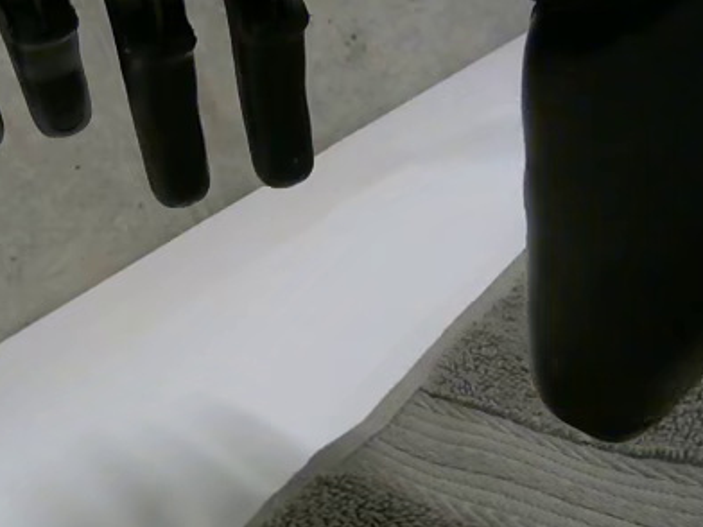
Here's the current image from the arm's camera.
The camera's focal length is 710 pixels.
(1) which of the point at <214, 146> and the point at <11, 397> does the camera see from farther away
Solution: point at <214, 146>
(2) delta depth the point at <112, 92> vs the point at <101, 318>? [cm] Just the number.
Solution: 7.3
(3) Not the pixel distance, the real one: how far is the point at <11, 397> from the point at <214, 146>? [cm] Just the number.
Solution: 28.3
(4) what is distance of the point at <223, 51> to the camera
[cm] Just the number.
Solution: 60.2
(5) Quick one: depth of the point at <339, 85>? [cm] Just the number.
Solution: 67.8
